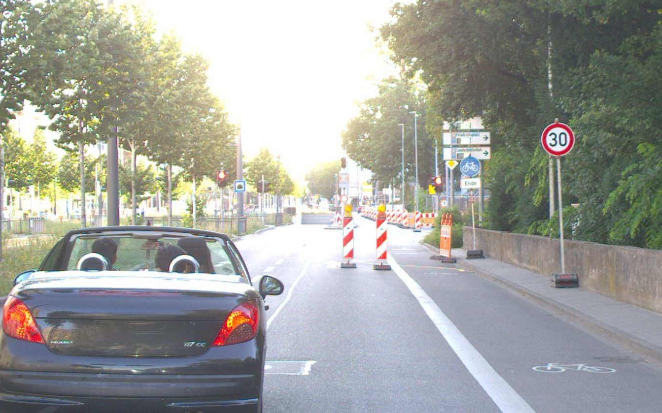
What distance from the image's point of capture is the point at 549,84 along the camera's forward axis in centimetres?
4219

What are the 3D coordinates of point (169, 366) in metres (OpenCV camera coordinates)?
(-0.93, 0.92, 9.76)

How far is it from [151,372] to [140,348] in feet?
0.52

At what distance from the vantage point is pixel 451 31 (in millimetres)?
42627

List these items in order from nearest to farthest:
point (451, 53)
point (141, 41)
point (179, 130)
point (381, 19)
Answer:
point (141, 41)
point (451, 53)
point (381, 19)
point (179, 130)

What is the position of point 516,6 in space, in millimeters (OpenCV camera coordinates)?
(3797, -4074, 34498)

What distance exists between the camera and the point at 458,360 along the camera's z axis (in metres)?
17.1

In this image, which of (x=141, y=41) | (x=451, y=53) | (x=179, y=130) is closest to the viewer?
(x=141, y=41)

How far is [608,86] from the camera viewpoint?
3258 cm

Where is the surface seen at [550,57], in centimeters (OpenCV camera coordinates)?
(544, -369, 4188)

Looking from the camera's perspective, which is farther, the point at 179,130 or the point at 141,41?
the point at 179,130

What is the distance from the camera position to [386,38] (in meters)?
47.6

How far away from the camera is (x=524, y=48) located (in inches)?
1937

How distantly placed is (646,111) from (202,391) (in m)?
17.4

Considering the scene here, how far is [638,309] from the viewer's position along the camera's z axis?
77.0 ft

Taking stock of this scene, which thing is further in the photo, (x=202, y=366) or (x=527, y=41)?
(x=527, y=41)

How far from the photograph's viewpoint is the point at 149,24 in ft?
137

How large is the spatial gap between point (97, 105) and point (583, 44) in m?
12.0

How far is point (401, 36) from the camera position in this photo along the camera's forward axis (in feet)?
156

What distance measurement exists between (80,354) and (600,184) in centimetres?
2427

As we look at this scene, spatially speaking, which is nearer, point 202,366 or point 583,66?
point 202,366

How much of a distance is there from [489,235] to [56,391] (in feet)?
149

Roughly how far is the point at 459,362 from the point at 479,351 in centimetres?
130
